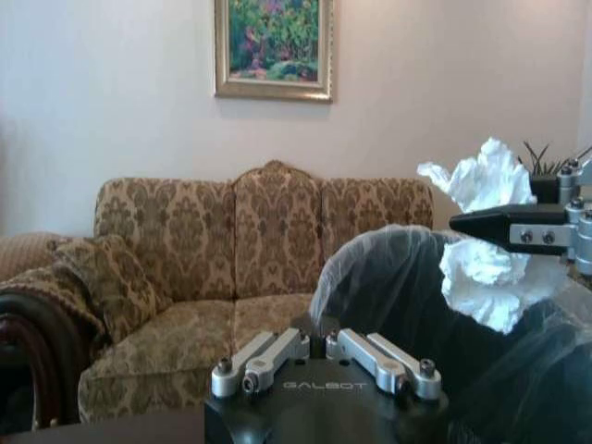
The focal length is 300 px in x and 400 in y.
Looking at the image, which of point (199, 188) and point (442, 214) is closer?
point (199, 188)

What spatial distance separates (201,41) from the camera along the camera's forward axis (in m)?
1.95

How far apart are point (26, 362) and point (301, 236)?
4.167 feet

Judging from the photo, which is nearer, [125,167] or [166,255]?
[166,255]

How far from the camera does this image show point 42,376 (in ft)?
3.44

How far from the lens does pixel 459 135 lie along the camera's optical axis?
2.31 metres

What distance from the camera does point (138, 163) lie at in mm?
1911

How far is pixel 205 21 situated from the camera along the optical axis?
1945 mm

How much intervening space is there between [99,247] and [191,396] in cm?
63.5

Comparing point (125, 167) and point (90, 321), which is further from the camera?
point (125, 167)

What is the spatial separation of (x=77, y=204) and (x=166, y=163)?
56.3cm

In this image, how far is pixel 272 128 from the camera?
2.06 meters

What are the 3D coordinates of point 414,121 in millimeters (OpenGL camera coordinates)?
(872, 572, -2243)

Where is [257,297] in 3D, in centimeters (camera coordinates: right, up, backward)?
(-23.3, -31.4, -170.5)

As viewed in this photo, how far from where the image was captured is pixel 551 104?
246.0cm

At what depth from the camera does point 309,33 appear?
2050 millimetres

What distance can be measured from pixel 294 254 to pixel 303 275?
10.5cm

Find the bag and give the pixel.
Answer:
[388,278]
